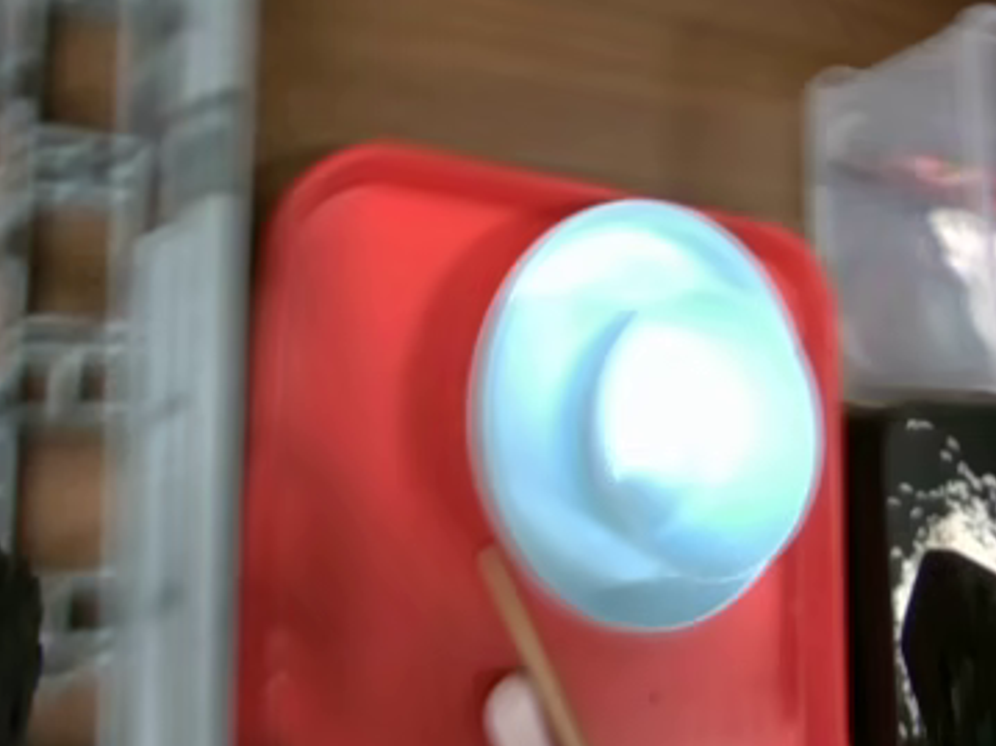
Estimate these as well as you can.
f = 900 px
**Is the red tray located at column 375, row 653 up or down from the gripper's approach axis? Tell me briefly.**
Shift down.

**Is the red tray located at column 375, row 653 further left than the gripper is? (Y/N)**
Y

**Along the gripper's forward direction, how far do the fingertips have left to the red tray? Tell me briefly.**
17.0 centimetres ahead.

